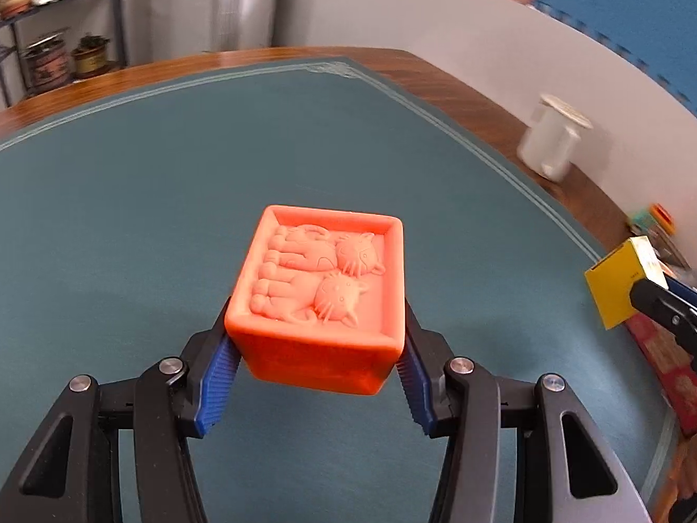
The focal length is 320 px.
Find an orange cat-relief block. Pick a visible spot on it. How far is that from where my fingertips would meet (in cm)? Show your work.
Where the fingertips would meet: at (316, 302), depth ≈ 13.1 cm
Orange cat-relief block: at (316, 310), depth ≈ 9.0 cm
Forward = object depth - fingertip depth = 9.0 - 13.1 = -4.1 cm
Right of the fingertips ≈ 0.0 cm
Down from the fingertips ≈ -0.8 cm
Distance = √(forward² + right² + down²) = √((-4.1)² + 0.0² + (-0.8)²) = 4.2 cm
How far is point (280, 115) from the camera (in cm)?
37.4
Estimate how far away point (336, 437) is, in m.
0.143
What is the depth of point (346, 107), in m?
0.413
